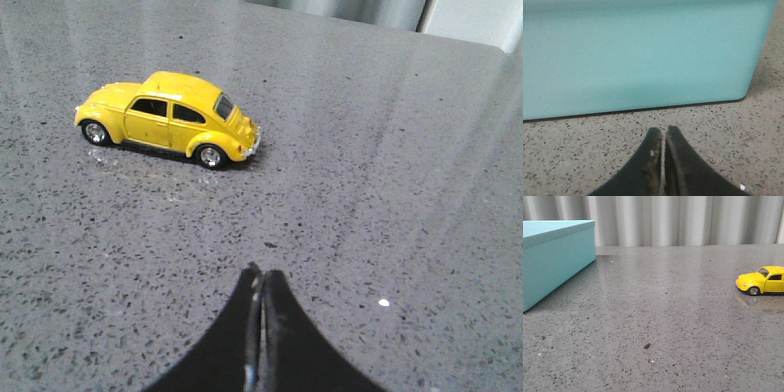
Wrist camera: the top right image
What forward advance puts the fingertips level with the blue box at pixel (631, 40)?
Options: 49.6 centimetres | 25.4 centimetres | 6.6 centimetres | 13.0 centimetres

6.6 centimetres

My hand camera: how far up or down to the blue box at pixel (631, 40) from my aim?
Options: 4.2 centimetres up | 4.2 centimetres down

4.2 centimetres up

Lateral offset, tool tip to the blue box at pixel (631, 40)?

1.8 centimetres to the left

